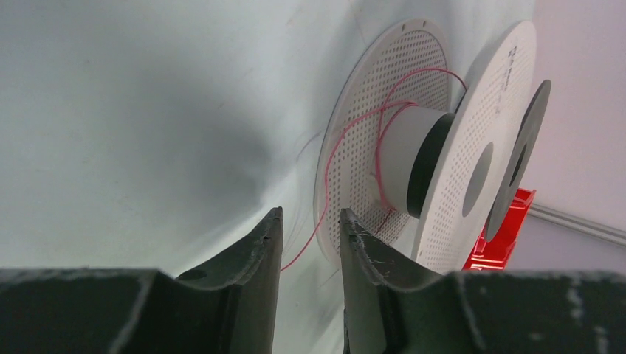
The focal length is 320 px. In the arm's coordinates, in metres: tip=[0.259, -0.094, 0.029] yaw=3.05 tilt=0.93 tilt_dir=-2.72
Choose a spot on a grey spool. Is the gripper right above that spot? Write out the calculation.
Grey spool: at (535, 110)
Where the gripper would land: (279, 202)
Gap right in the image ~ 0.303 m
Gap up in the image ~ -0.003 m
Image right, in the arm's axes = (cos(yaw), sin(yaw)) = (cos(3.05), sin(3.05)) = (-0.996, 0.091)
Image up, in the arm's axes = (-sin(yaw), cos(yaw)) = (-0.091, -0.996)
Move = gap right * image right + gap up * image up = 0.303 * (-0.996, 0.091) + (-0.003) * (-0.091, -0.996) = (-0.302, 0.031) m
Target = tip + move = (0.259, -0.094) + (-0.302, 0.031) = (-0.043, -0.063) m
Length of the move = sqrt((-0.302)**2 + 0.031**2) = 0.304 m
Lined up (within 0.02 m)? 0.304 >= 0.02, so no
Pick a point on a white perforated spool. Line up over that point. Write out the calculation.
White perforated spool: at (407, 49)
Where the gripper would land: (279, 202)
Gap right in the image ~ 0.124 m
Gap up in the image ~ 0.065 m
Image right, in the arm's axes = (cos(yaw), sin(yaw)) = (cos(3.05), sin(3.05)) = (-0.996, 0.091)
Image up, in the arm's axes = (-sin(yaw), cos(yaw)) = (-0.091, -0.996)
Move = gap right * image right + gap up * image up = 0.124 * (-0.996, 0.091) + 0.065 * (-0.091, -0.996) = (-0.129, -0.053) m
Target = tip + move = (0.259, -0.094) + (-0.129, -0.053) = (0.130, -0.147) m
Length of the move = sqrt((-0.129)**2 + (-0.053)**2) = 0.139 m
Lined up to begin with (within 0.02 m)? 0.139 >= 0.02, so no
